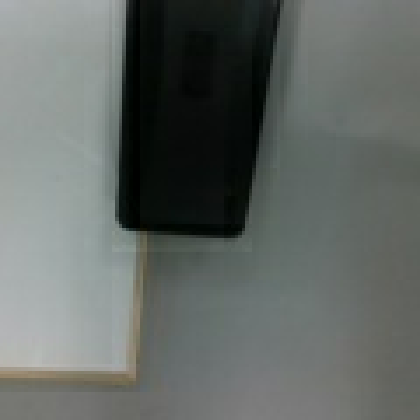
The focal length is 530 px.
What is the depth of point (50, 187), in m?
0.222
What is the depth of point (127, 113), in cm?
18.9
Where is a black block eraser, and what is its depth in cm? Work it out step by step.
Position in the image: (197, 113)
Opposite edges: (122, 112), (259, 119)
Size in pixels = sqrt((259 - 122)^2 + (119 - 112)^2) = 137 px
Physical size ≈ 4.8 cm
Depth = focal length * physical size / size in pixels = 530 * 4.8 / 137 = 18.6 cm
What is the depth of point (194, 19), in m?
0.177
